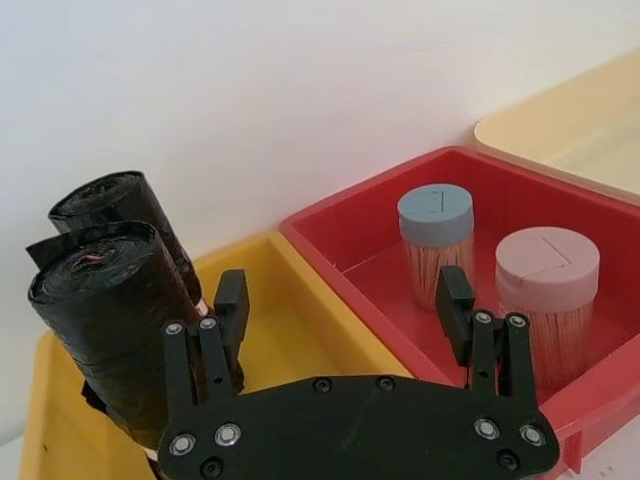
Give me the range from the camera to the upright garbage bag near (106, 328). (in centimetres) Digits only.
15.3
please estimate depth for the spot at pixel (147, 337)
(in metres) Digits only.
0.161
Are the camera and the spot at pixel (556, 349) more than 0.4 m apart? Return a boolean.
False
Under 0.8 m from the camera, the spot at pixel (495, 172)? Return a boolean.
True
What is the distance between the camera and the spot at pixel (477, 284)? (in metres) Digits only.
0.342
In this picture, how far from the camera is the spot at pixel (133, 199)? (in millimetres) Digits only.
222
